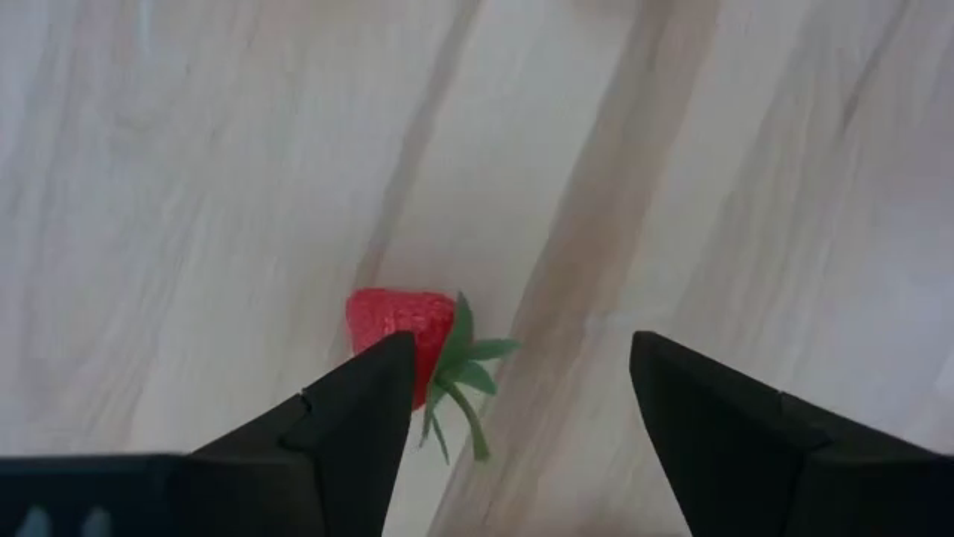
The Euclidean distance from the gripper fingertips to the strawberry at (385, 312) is 4.1 centimetres.
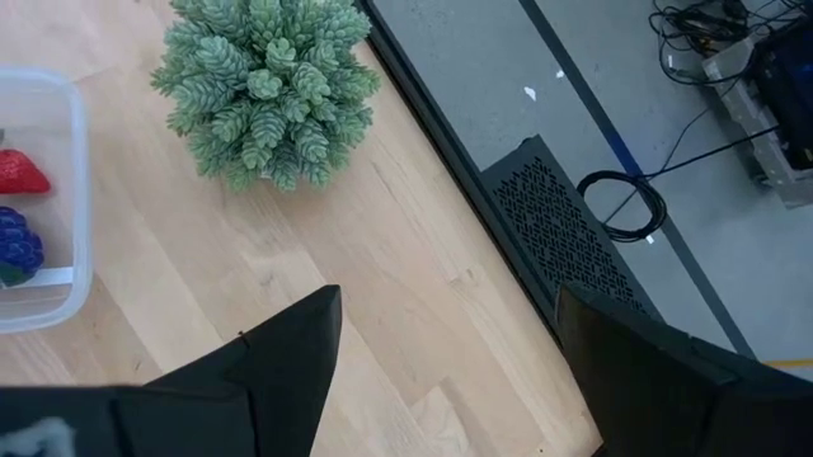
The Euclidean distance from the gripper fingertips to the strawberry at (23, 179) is 34.0 centimetres.
